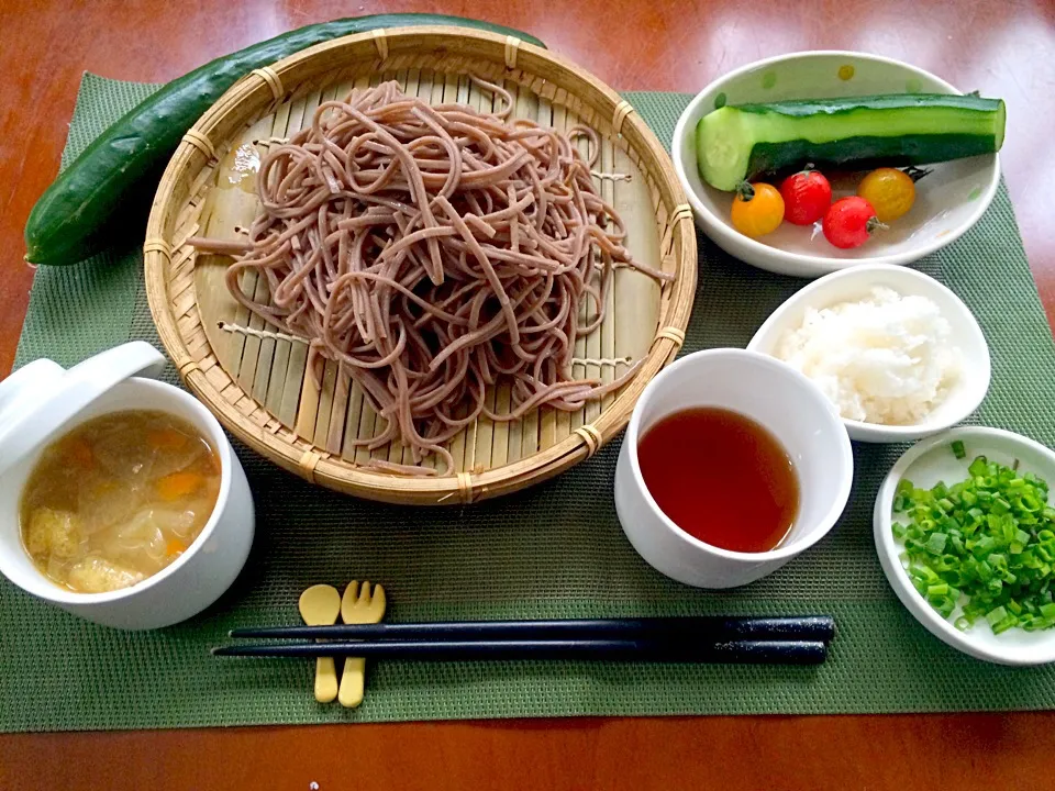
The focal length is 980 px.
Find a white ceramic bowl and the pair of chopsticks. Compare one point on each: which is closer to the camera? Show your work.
White ceramic bowl: pixel (797, 243), depth ≈ 44.0 cm
Pair of chopsticks: pixel (559, 642), depth ≈ 35.7 cm
Comparison: 35.7 < 44.0
Closer to the camera: pair of chopsticks
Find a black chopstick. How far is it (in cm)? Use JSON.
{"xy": [559, 648], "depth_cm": 35.6}
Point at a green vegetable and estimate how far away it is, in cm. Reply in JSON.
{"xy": [162, 132], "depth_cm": 41.6}
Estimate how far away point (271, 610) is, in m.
0.36
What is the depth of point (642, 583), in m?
0.38
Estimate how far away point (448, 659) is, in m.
0.36
